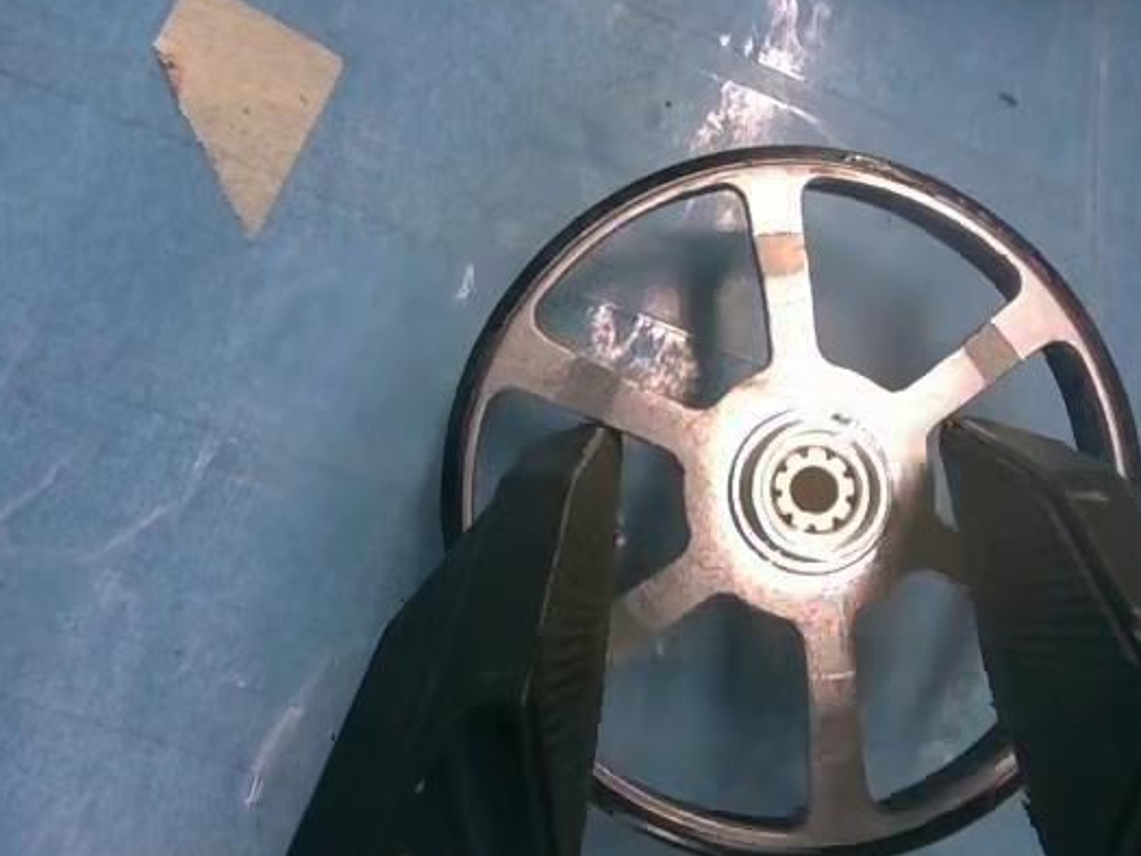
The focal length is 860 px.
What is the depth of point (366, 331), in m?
0.12
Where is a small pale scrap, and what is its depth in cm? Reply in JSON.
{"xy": [251, 81], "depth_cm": 12.4}
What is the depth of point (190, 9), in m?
0.12
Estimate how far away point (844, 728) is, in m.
0.10
